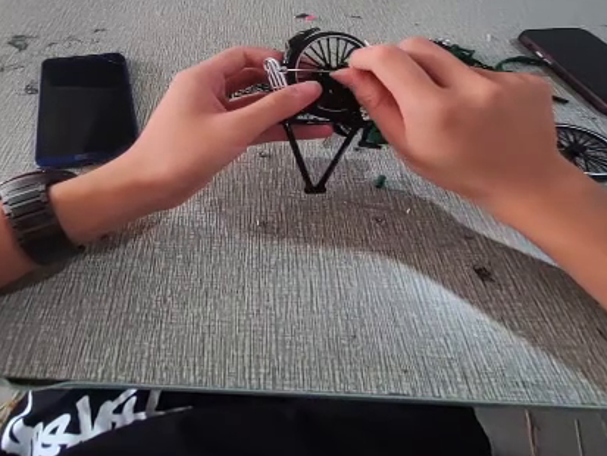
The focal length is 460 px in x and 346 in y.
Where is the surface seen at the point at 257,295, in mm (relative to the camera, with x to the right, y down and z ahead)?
(-28, 47, 285)

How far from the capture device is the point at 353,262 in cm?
30.5

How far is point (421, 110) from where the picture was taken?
0.23 m

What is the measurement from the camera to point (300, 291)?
29.0 centimetres

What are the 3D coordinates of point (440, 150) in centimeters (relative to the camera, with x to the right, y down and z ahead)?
(6.8, -5.2, 24.5)

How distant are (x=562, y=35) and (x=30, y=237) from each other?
0.54 m

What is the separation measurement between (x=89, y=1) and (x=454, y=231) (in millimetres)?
454

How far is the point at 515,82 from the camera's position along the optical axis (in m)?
0.23

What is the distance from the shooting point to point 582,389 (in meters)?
0.30

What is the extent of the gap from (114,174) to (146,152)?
0.070 feet

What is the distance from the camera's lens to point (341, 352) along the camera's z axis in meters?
0.28

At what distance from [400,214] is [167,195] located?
0.534 ft

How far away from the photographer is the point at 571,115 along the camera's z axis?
1.355ft

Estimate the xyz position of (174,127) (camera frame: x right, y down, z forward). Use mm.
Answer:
(-66, -65, 224)

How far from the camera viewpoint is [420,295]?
30.4 cm

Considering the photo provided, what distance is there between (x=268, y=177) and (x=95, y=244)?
0.13 m

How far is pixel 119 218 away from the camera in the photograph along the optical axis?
23.4cm

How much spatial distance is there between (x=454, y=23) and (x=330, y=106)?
306 mm
